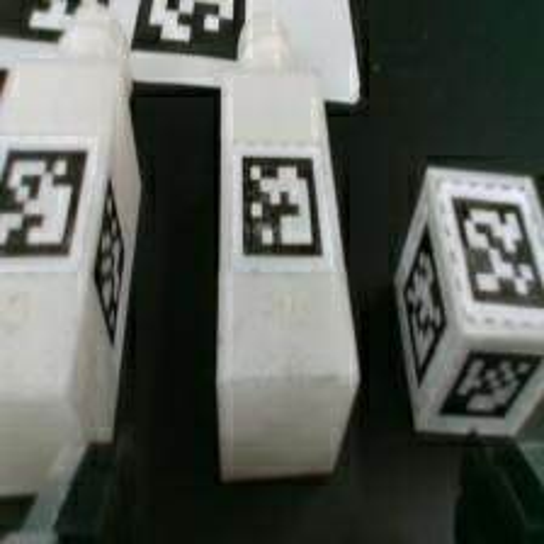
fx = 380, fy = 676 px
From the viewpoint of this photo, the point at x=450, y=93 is 0.17 m away.
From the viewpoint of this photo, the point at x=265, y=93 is 0.11 m away.
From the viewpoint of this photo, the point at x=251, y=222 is 0.09 m away.
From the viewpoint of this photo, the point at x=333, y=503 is 0.10 m away.
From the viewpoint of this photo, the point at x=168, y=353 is 0.11 m away.
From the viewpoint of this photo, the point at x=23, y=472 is 0.09 m away.
